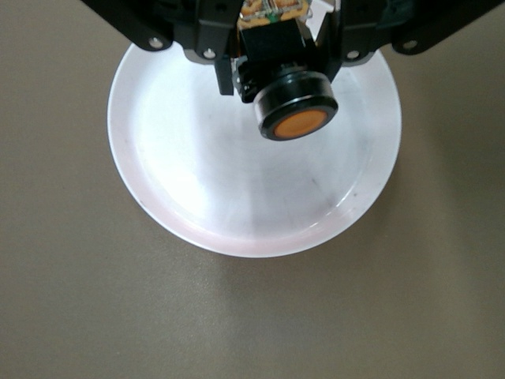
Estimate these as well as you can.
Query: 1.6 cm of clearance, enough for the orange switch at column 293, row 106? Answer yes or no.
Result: no
